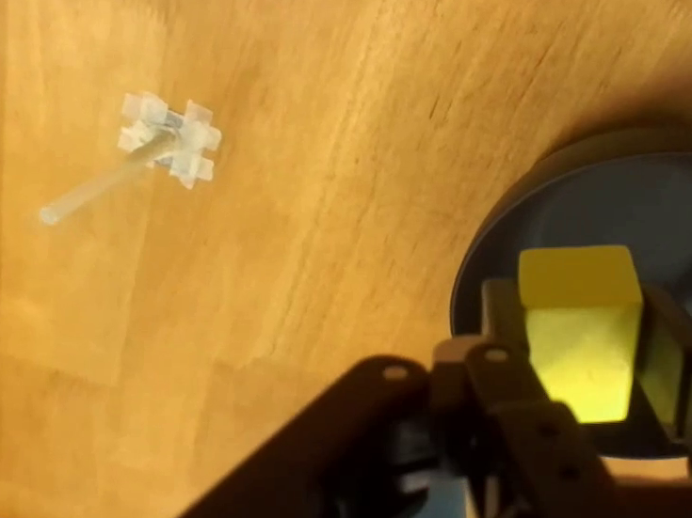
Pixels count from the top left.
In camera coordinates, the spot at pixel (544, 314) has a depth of 15 centimeters.
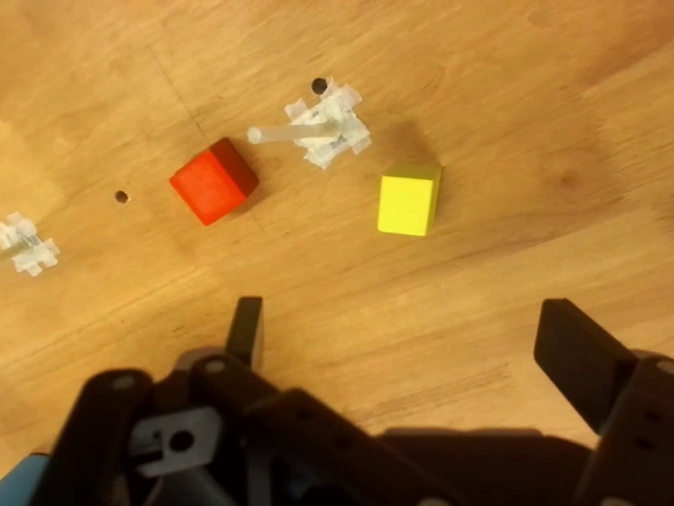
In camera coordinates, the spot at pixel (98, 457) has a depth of 8 centimeters.
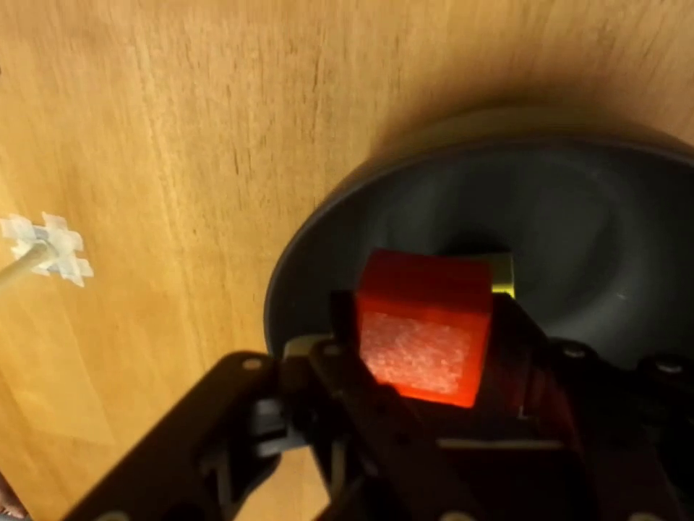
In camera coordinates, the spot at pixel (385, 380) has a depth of 16 centimeters.
